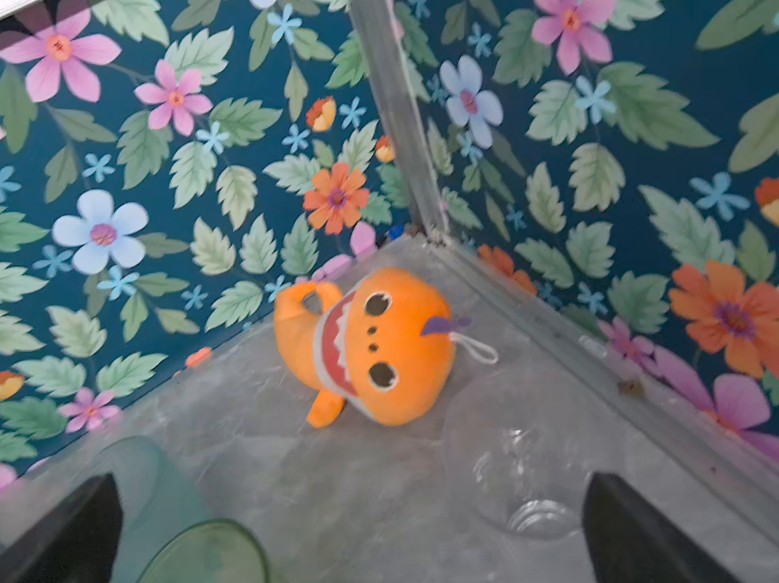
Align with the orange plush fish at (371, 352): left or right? right
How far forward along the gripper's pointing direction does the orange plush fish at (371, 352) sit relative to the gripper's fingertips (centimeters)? Around 23.8 centimeters to go.
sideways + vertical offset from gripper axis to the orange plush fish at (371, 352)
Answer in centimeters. Go 2.4 centimeters right and 16.2 centimeters down.
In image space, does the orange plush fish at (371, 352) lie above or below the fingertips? In the shot, the orange plush fish at (371, 352) is above the fingertips.
